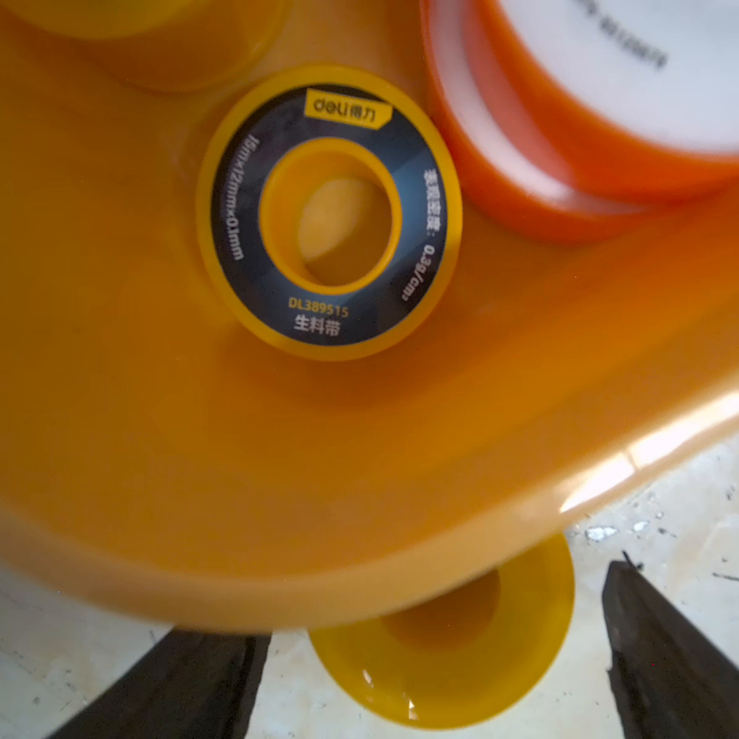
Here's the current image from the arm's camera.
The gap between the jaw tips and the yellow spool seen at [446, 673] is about 1.5 cm.
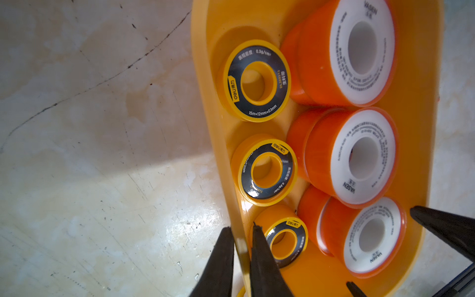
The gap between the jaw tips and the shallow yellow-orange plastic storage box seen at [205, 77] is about 8.2 cm.
